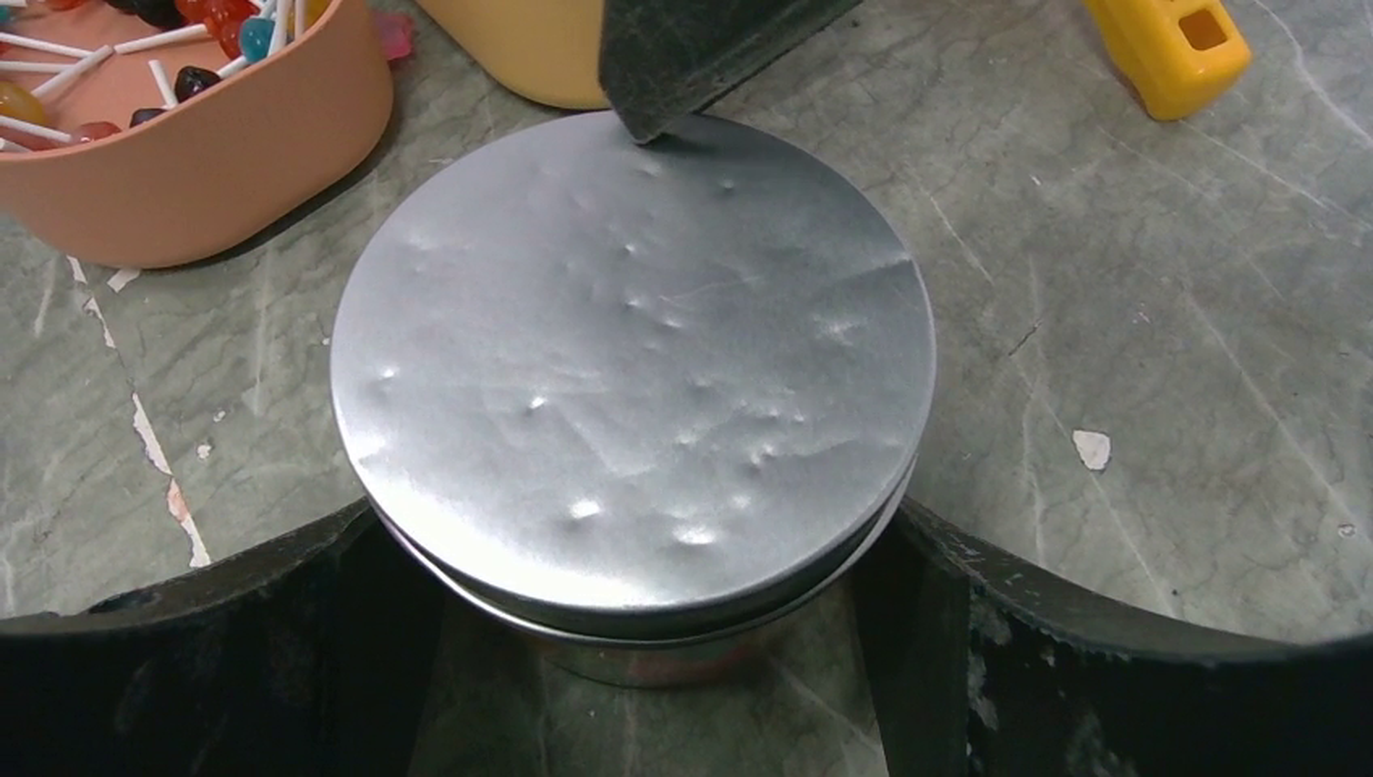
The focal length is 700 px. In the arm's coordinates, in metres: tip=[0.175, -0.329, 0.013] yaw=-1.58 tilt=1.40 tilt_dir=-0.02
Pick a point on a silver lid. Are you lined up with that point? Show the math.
Silver lid: at (632, 368)
Going straight down, the gripper lands at: (656, 474)
Offset right in the picture ≈ -0.004 m
Offset up in the picture ≈ -0.010 m (measured in the arm's xy plane; from this camera angle, the point appears above the landing spot)
Picture right, in the arm's axes = (cos(yaw), sin(yaw)) = (cos(-1.58), sin(-1.58)) = (-0.009, -1.000)
Picture up, in the arm's axes = (-sin(yaw), cos(yaw)) = (1.000, -0.009)
Move = offset right × picture right + offset up × picture up = -0.004 × (-0.009, -1.000) + (-0.010) × (1.000, -0.009) = (-0.010, 0.004) m
Target = tip + move = (0.175, -0.329) + (-0.010, 0.004) = (0.165, -0.325) m
Distance to move = √((-0.010)² + 0.004²) = 0.011 m
Lined up (within 0.02 m)? 0.011 < 0.02, so yes
